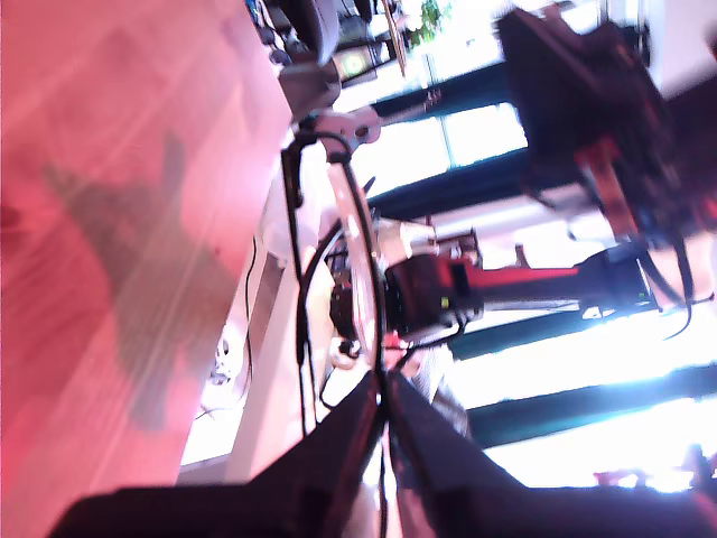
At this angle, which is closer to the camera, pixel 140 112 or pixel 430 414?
pixel 430 414

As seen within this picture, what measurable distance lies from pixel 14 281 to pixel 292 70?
2677 millimetres

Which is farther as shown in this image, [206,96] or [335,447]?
[206,96]

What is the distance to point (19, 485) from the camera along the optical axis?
18.5cm

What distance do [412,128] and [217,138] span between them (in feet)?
12.099

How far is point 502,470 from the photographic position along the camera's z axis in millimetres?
83

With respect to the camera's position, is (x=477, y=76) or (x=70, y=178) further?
(x=477, y=76)

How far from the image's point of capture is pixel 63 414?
210 millimetres

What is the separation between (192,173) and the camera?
13.96 inches

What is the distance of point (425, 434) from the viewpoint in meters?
0.095

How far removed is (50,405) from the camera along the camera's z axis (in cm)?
20.6

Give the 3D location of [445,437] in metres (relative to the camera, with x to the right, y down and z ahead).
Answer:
(0.015, 0.030, 0.094)

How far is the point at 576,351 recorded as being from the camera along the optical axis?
11.582ft

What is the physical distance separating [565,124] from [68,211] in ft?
0.811

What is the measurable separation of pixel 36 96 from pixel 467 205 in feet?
11.786

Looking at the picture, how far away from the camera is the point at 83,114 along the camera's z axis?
26.1 cm

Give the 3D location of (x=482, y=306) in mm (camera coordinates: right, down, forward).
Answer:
(116, 31, 504)
